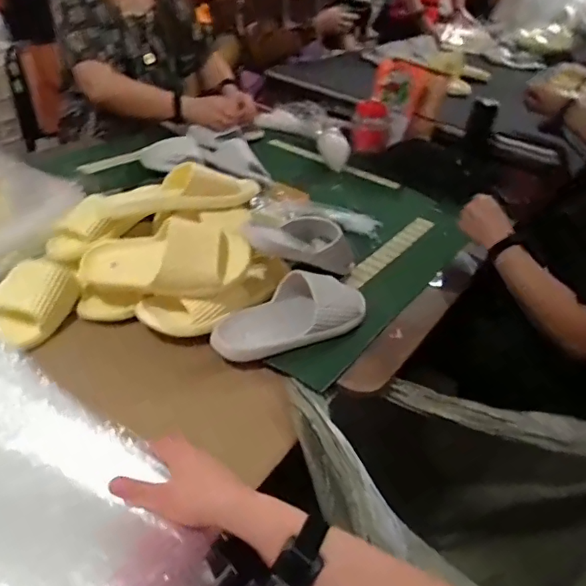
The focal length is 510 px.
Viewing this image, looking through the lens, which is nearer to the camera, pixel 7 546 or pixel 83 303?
pixel 7 546

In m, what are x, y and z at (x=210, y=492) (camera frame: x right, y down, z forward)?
(-0.075, 0.182, 0.455)

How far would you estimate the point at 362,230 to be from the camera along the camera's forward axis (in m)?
1.112

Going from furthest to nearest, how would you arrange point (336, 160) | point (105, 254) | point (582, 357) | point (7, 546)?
1. point (336, 160)
2. point (582, 357)
3. point (105, 254)
4. point (7, 546)

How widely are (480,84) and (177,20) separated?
109.7 centimetres

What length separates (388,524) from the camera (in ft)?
1.785

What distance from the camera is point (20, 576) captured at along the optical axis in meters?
0.406

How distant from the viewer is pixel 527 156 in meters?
1.535

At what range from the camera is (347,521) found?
0.574 metres

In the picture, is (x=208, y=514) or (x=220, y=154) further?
(x=220, y=154)

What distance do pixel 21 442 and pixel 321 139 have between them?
111.4 cm

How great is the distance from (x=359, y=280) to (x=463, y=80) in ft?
4.653

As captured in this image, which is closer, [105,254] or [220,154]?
[105,254]

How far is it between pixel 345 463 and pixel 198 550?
20.5 cm

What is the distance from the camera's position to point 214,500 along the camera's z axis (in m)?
0.453

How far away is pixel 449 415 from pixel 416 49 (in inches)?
70.87

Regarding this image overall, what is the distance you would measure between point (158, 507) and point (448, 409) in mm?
466

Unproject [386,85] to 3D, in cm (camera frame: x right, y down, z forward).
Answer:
(28.5, -63.1, 159.0)

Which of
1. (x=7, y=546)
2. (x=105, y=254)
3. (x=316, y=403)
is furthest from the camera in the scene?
(x=105, y=254)

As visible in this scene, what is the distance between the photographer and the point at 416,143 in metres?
1.556

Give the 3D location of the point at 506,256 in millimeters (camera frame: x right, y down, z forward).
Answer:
(413, -69, 994)

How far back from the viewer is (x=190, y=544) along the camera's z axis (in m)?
0.461

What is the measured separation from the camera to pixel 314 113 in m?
1.561
